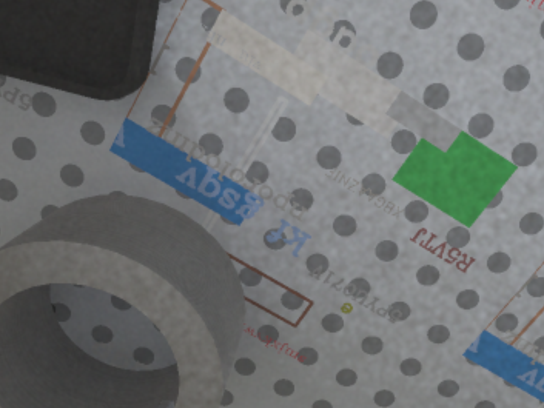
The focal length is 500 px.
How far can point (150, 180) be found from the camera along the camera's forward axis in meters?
0.218

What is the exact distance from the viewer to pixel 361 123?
7.79 inches

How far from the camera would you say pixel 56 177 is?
0.224 m

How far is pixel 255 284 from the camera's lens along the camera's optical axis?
9.06 inches

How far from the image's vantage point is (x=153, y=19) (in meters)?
0.190

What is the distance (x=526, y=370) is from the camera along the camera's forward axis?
22.9 cm

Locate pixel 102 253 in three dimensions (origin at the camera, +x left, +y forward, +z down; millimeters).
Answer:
(58, 178, 17)

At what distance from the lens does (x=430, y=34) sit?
0.598ft

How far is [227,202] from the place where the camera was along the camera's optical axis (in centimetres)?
21.7

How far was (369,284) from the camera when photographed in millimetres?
223
